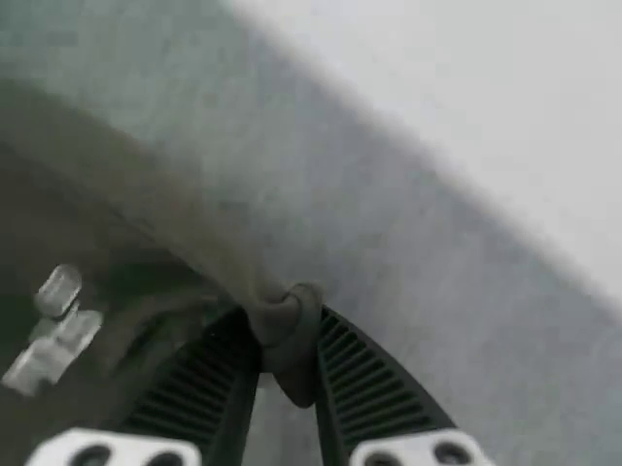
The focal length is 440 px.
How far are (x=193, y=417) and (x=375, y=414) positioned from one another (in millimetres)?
35

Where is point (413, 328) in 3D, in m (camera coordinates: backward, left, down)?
(-0.266, -0.056, 0.058)

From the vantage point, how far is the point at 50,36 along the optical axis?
0.670 ft

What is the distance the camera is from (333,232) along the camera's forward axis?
25.5 centimetres

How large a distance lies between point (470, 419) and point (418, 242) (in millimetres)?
113

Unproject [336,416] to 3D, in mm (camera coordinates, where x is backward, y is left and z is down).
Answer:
(-86, -3, 36)

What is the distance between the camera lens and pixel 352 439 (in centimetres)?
8.0

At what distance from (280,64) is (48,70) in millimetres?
125

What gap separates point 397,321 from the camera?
0.855 feet

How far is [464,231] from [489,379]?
0.099 metres

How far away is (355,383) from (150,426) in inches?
1.61

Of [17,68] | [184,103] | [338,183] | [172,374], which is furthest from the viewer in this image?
[338,183]

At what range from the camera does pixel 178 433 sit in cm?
7.9

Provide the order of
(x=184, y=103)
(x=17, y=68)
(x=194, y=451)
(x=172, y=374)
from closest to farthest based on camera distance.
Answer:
(x=194, y=451), (x=172, y=374), (x=17, y=68), (x=184, y=103)

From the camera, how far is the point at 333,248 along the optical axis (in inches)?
9.93

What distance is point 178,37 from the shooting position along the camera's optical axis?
23.9cm

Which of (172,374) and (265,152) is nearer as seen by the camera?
(172,374)

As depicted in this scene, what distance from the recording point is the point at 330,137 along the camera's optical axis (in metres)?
0.275

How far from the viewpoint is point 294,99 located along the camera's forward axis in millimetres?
267

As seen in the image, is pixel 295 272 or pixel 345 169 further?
pixel 345 169

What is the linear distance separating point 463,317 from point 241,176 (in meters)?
0.171

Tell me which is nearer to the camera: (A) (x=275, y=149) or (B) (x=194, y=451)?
(B) (x=194, y=451)

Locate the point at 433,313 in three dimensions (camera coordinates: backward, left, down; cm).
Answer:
(-27.7, -7.2, 5.0)
